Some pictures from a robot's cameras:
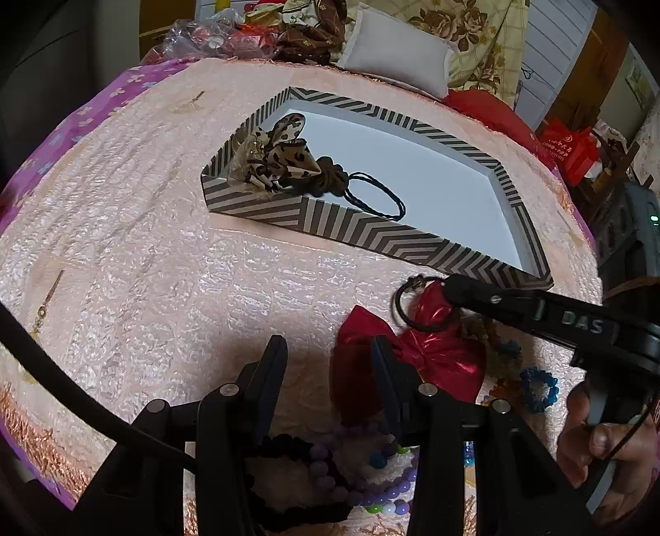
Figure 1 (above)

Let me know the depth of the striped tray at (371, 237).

7.0 inches

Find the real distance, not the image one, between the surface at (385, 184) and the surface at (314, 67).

18.8 inches

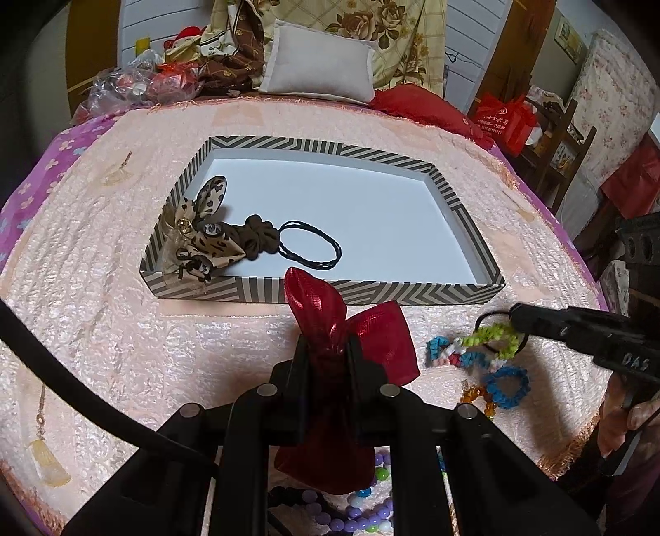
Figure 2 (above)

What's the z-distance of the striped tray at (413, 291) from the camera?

7.7 inches

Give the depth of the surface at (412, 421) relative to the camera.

2.5 inches

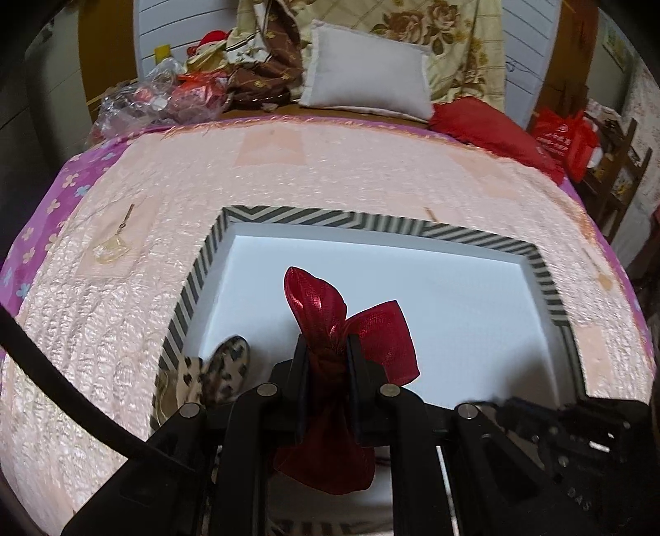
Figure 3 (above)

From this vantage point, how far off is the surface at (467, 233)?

8.5 inches

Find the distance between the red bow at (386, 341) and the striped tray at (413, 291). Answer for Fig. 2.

3.2 inches

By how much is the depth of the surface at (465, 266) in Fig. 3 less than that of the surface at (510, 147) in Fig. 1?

9.5 inches

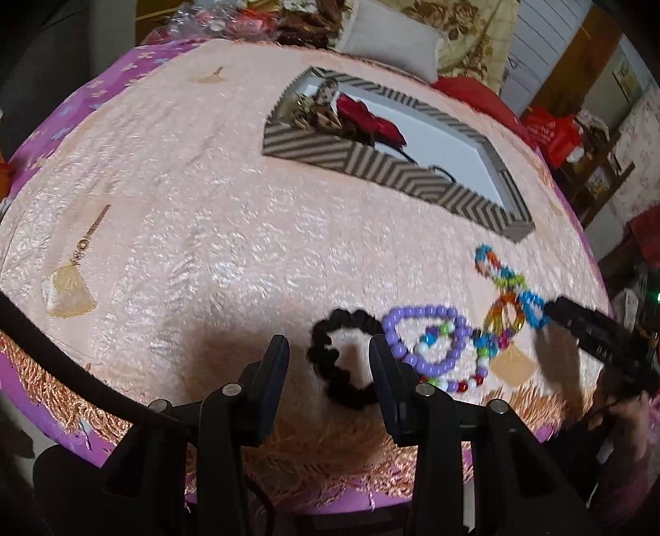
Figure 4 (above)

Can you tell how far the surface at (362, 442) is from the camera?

4.9 inches

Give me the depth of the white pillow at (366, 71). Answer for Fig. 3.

22.0 inches

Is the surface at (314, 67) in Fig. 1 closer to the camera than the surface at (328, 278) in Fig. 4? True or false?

false

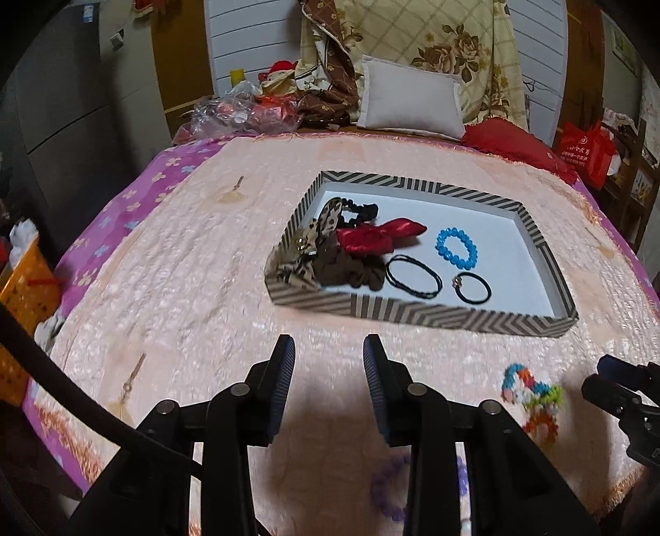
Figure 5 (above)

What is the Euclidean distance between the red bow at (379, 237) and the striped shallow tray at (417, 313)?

3.5 inches

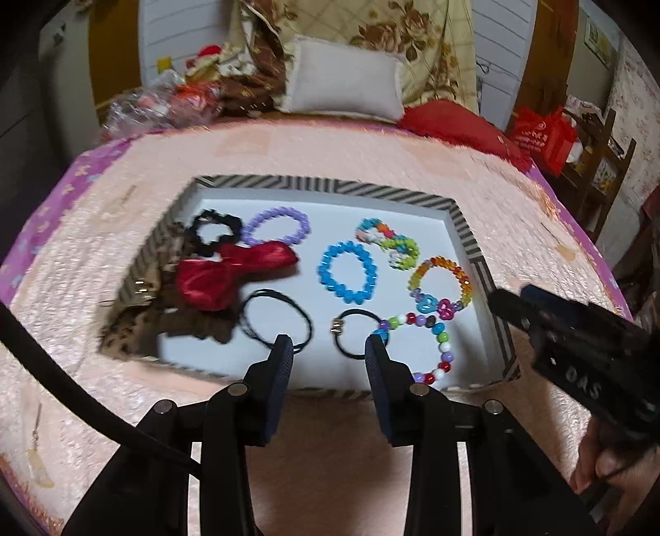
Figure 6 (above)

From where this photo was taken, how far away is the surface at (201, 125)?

19.4 inches

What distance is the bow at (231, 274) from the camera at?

7.3 inches

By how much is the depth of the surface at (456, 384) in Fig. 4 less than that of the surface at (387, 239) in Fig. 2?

4.4 inches

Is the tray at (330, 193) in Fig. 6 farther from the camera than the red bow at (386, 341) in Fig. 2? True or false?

true

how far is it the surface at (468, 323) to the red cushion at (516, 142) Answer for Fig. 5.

28.7 inches

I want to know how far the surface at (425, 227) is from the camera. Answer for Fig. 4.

8.8 inches

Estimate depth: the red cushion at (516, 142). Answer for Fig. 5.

21.4 inches

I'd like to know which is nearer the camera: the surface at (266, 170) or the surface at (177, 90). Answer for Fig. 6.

the surface at (266, 170)

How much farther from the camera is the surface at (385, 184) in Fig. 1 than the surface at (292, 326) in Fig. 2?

2.1 inches

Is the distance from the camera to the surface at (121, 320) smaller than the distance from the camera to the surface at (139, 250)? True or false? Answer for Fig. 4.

true

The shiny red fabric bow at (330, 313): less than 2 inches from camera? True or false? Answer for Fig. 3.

false

